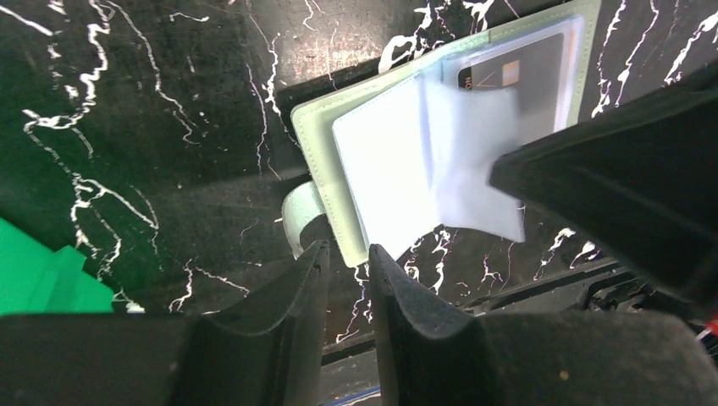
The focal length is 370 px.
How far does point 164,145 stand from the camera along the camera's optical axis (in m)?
0.16

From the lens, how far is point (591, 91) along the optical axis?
0.21 meters

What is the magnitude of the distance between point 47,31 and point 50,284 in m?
0.10

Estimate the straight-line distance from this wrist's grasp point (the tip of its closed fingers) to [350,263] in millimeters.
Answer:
81

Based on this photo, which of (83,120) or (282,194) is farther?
(282,194)

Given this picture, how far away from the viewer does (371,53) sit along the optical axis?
6.38 inches

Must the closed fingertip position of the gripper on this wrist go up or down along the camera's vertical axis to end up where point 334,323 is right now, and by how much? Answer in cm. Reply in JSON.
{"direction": "down", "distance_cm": 6.8}

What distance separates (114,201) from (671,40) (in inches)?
12.25

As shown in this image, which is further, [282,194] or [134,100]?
[282,194]

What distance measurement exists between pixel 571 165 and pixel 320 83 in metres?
0.11

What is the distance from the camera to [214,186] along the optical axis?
0.18 metres

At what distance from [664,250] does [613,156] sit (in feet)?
0.11

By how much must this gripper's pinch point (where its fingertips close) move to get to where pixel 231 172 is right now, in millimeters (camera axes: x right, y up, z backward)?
(-55, 34, -26)

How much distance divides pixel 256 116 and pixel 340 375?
24.5 centimetres

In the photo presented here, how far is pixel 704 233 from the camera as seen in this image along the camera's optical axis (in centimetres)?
10.7

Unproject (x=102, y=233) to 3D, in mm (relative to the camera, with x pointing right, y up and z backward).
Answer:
(-119, -13, -173)

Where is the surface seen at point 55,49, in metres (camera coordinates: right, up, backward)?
(-0.105, 0.056, -0.128)

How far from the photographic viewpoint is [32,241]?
16.1 cm

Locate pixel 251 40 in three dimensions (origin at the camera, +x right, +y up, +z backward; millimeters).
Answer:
(-40, 66, -145)

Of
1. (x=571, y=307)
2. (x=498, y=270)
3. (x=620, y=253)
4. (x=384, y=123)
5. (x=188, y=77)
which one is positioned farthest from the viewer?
(x=571, y=307)

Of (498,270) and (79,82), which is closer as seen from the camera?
(79,82)

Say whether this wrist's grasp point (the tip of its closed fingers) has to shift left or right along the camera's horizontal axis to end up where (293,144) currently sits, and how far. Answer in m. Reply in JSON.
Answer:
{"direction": "left", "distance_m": 0.026}

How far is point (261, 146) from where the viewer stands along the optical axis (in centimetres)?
17.2

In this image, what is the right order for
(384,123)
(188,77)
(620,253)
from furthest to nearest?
(384,123) > (188,77) > (620,253)

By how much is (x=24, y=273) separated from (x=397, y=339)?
16.0 cm

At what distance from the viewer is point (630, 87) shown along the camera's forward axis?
0.22 meters

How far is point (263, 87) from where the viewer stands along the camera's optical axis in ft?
0.51
